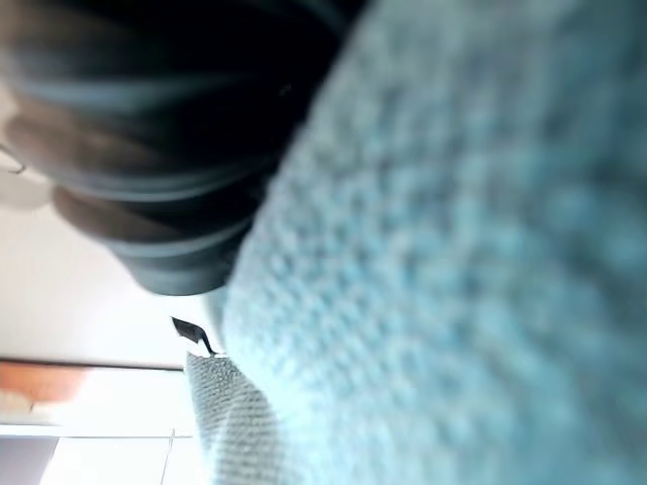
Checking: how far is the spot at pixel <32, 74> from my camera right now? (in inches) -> 2.2in.
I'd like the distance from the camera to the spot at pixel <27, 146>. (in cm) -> 6.8cm.
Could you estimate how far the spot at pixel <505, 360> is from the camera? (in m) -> 0.049m.
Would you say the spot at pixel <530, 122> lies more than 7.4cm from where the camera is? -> No.
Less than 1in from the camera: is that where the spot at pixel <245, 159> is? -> No.
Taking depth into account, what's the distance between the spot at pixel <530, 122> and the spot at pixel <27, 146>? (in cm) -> 9.3cm.
